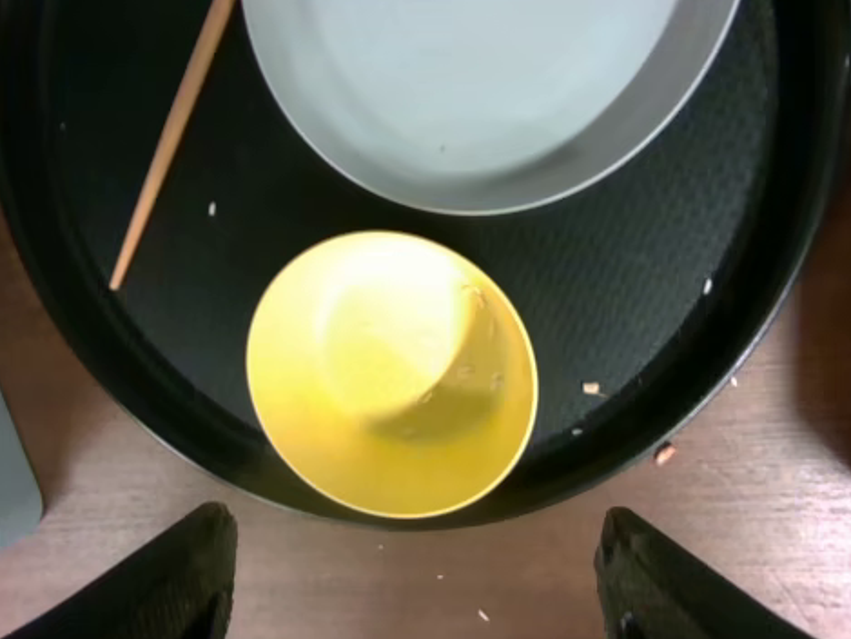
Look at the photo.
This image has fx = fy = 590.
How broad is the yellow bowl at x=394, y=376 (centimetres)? Around 12.4 centimetres.
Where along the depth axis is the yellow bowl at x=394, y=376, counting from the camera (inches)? Around 11.2 inches.
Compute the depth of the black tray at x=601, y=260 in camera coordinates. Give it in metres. Around 0.252 metres.
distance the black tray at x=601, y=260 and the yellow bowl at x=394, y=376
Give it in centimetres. Around 10.9 centimetres.
